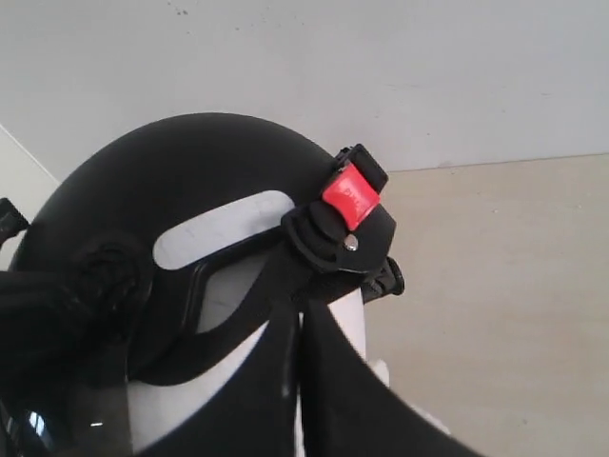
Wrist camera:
**Please work out how wide the red plastic buckle at [349, 194] is.**
About 2.4 cm across.

**Estimate how far from the lens the helmet at [188, 283] is.**
Around 18.8 cm.

**Estimate how far from the lens the red plastic buckle at [349, 194] is.**
Looks like 21.4 cm.

